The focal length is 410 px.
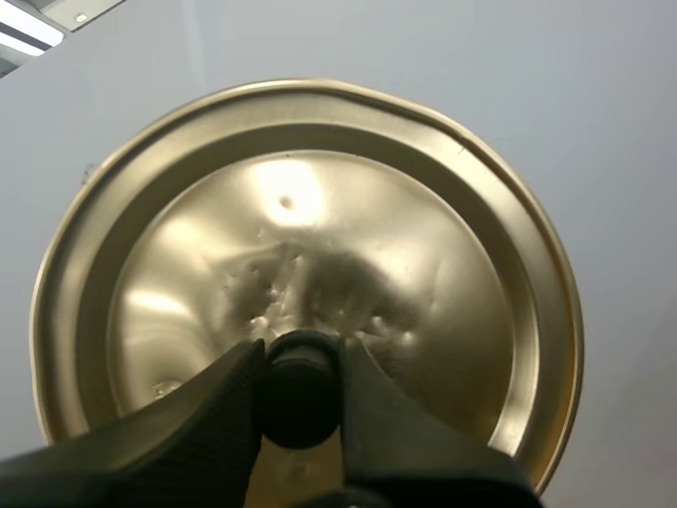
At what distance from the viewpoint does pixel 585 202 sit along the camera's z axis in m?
0.371

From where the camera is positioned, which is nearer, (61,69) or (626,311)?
(61,69)

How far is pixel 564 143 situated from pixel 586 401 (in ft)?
0.889

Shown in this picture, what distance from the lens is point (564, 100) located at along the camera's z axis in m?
0.345

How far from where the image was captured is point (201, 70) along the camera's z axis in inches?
11.76

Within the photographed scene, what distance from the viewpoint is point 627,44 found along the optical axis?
343 mm

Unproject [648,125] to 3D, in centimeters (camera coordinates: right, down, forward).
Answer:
(27.1, -10.9, 36.3)

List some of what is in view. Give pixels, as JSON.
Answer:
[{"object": "lid", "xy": [317, 243]}]

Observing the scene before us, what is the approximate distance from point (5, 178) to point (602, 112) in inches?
18.72

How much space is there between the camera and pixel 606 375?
42.4 cm

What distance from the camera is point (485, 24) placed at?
322 mm

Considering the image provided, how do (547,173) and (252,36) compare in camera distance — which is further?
(547,173)

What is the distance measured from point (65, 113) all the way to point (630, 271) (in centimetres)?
50.4

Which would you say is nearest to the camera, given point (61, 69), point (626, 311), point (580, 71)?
point (61, 69)

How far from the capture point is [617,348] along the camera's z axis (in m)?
0.418

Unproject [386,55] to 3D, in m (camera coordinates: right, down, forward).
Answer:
(0.033, -0.149, 0.317)

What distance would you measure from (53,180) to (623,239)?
48.7cm

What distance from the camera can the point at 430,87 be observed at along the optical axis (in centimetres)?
32.7
